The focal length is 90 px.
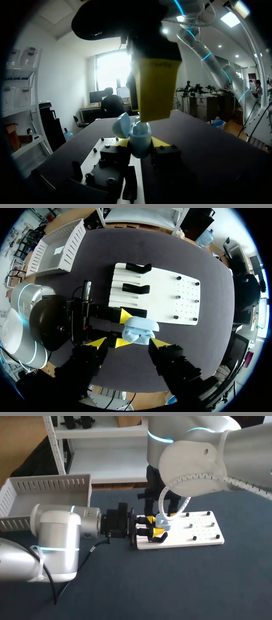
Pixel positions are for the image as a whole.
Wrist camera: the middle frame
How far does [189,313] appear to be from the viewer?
0.245m

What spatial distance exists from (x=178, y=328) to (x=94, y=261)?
13.89 inches

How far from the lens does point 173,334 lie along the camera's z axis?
0.252 meters

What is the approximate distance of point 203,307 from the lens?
0.821 ft

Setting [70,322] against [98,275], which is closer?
[70,322]

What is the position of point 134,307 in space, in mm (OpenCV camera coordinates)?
(10, 1, 247)

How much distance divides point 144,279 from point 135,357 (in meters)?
0.240

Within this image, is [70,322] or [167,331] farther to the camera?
[167,331]

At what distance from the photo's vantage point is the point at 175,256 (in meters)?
0.253

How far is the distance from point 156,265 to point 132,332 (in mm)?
225

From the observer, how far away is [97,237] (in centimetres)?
25.8

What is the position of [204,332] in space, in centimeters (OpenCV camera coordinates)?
(28.3, 9.7, 25.0)

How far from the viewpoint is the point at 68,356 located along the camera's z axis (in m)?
0.256

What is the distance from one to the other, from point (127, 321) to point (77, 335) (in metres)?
0.093

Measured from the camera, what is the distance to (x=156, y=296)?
24.6 cm

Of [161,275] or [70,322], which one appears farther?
[161,275]

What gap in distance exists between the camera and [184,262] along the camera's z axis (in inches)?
9.92
